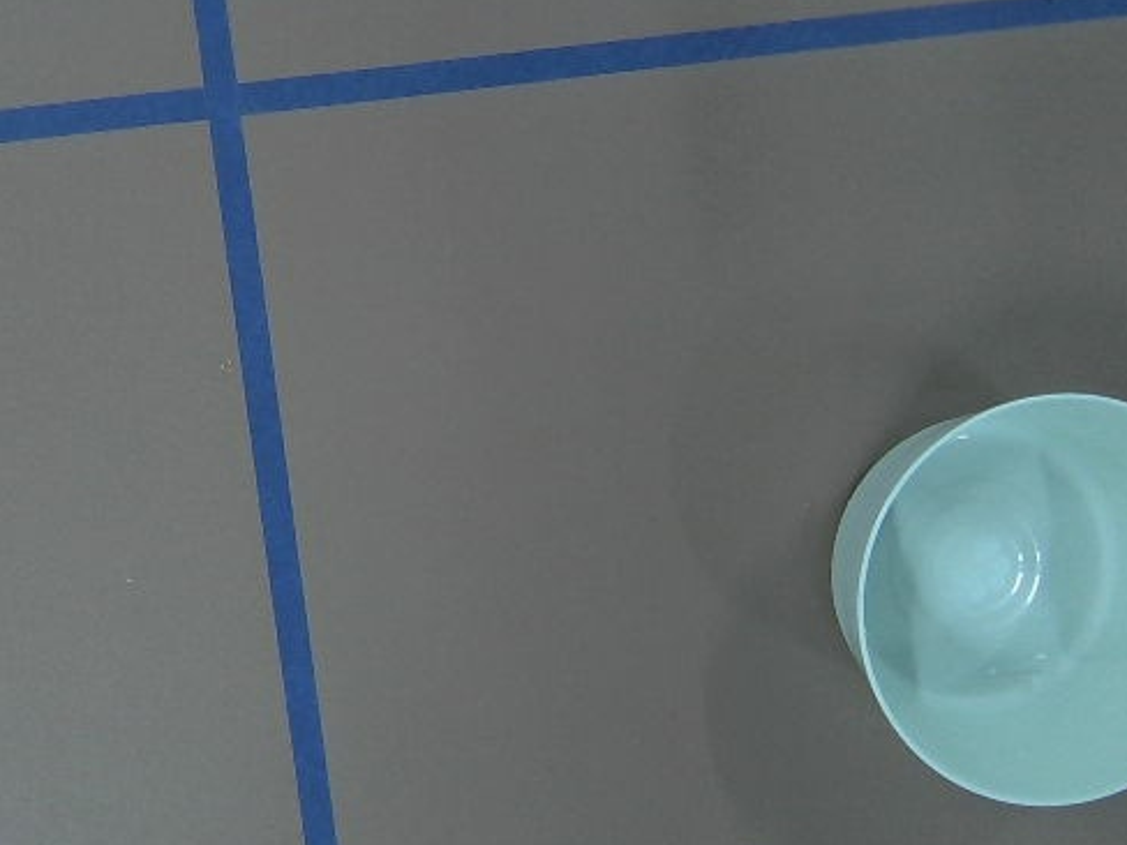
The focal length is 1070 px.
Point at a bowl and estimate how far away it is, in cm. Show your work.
Location: (1019, 599)
Endpoints: (1005, 405), (1005, 802)
Span in the image = 802 − 405 = 397 px
True span ≈ 11.9 cm
Depth = focal length × true span ÷ span in the image = 1070 × 11.9 ÷ 397 = 32.1 cm
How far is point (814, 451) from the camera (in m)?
0.346
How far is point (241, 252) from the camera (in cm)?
33.3
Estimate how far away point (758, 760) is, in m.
0.350
